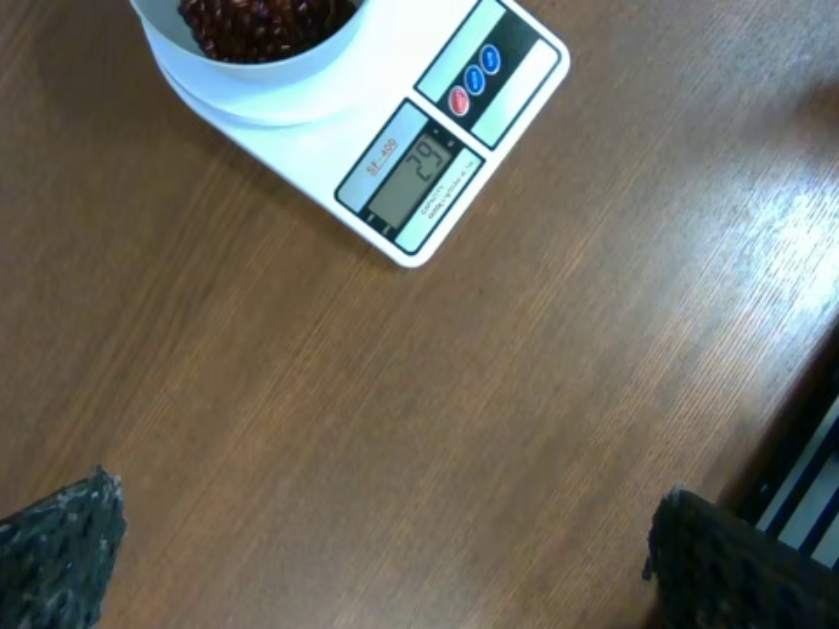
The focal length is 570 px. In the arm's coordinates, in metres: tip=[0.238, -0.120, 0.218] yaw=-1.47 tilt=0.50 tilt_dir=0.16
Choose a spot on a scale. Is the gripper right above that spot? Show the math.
Scale: pixel (388, 133)
Spot straight below the gripper: (407, 393)
Offset right in the image ≈ -0.011 m
Offset up in the image ≈ 0.143 m
Image right, in the arm's axes = (cos(yaw), sin(yaw)) = (cos(-1.47), sin(-1.47)) = (0.101, -0.995)
Image up, in the arm's axes = (-sin(yaw), cos(yaw)) = (0.995, 0.101)
Move = offset right × image right + offset up × image up = -0.011 × (0.101, -0.995) + 0.143 × (0.995, 0.101) = (0.141, 0.025) m
Goal = tip + move = (0.238, -0.120) + (0.141, 0.025) = (0.379, -0.095) m
Length of the move = √(0.141² + 0.025²) = 0.143 m
Lined up (within 0.02 m)? 0.143 ≥ 0.02, so no
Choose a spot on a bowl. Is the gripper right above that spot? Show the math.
Bowl: pixel (179, 49)
Spot straight below the gripper: (407, 393)
Offset right in the image ≈ -0.099 m
Offset up in the image ≈ 0.155 m
Image right, in the arm's axes = (cos(yaw), sin(yaw)) = (cos(-1.47), sin(-1.47)) = (0.101, -0.995)
Image up, in the arm's axes = (-sin(yaw), cos(yaw)) = (0.995, 0.101)
Move = offset right × image right + offset up × image up = -0.099 × (0.101, -0.995) + 0.155 × (0.995, 0.101) = (0.144, 0.114) m
Goal = tip + move = (0.238, -0.120) + (0.144, 0.114) = (0.382, -0.006) m
Length of the move = √(0.144² + 0.114²) = 0.184 m
Lined up (within 0.02 m)? 0.184 ≥ 0.02, so no
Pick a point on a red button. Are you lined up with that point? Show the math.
Red button: pixel (458, 96)
Spot straight below the gripper: (407, 393)
Offset right in the image ≈ 0.027 m
Offset up in the image ≈ 0.164 m
Image right, in the arm's axes = (cos(yaw), sin(yaw)) = (cos(-1.47), sin(-1.47)) = (0.101, -0.995)
Image up, in the arm's axes = (-sin(yaw), cos(yaw)) = (0.995, 0.101)
Move = offset right × image right + offset up × image up = 0.027 × (0.101, -0.995) + 0.164 × (0.995, 0.101) = (0.166, -0.010) m
Goal = tip + move = (0.238, -0.120) + (0.166, -0.010) = (0.404, -0.130) m
Length of the move = √(0.166² + (-0.010)²) = 0.166 m
Lined up (within 0.02 m)? 0.166 ≥ 0.02, so no
